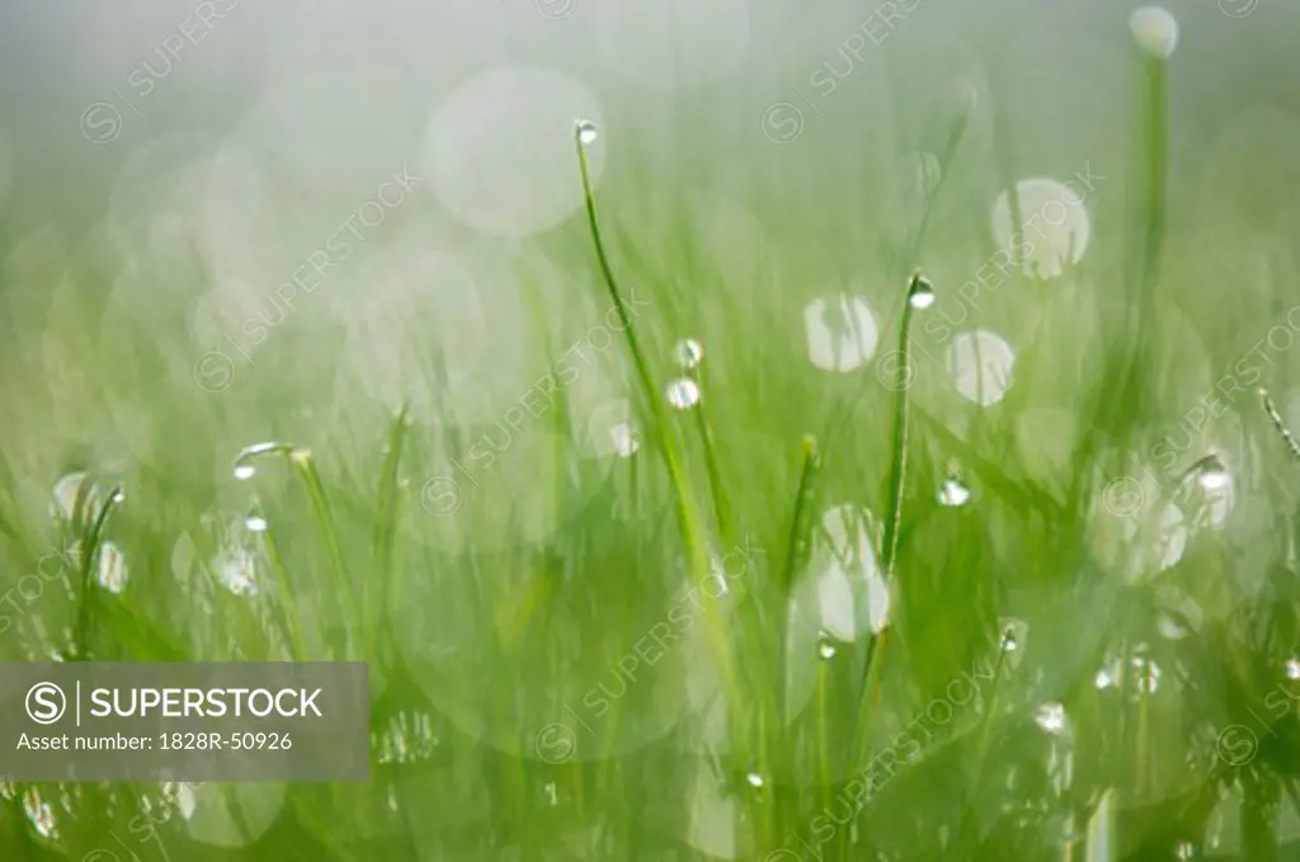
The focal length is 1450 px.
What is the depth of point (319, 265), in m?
0.164
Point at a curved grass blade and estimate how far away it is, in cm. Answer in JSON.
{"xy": [667, 444], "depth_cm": 12.1}
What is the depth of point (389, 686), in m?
0.128
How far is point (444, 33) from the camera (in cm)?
16.7
